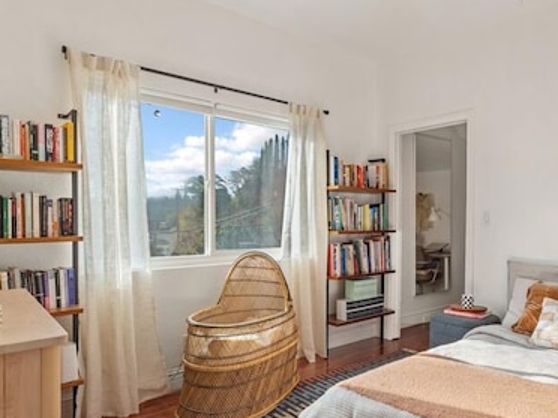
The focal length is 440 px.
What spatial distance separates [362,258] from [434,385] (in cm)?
221

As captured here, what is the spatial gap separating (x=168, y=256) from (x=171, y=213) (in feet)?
1.05

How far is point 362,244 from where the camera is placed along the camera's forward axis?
405 centimetres

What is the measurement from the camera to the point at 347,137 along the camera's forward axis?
4.29 meters

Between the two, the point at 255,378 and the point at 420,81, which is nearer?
the point at 255,378

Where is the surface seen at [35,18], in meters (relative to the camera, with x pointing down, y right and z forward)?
(-1.11, -1.40, 2.84)

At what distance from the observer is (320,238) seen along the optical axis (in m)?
3.87

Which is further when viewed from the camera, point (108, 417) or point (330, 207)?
point (330, 207)

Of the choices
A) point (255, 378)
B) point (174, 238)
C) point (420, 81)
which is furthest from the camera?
point (420, 81)

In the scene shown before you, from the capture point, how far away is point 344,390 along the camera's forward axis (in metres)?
1.93

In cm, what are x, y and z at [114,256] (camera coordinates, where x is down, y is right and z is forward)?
(31, -100, 290)

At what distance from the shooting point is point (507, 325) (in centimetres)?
284

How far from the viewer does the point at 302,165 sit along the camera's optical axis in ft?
12.5

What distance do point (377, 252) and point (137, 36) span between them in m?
2.62

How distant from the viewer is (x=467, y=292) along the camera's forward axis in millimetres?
3573

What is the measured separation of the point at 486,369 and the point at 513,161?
1965mm

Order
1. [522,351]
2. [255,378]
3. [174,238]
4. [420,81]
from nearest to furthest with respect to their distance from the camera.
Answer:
[522,351] → [255,378] → [174,238] → [420,81]

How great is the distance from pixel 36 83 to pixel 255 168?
63.5 inches

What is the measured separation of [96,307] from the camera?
2.81 m

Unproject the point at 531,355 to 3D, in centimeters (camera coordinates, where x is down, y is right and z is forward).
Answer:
(78, 134, 216)

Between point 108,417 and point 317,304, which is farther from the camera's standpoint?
point 317,304

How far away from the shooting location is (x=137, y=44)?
318 centimetres

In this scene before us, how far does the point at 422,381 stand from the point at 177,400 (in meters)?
1.78
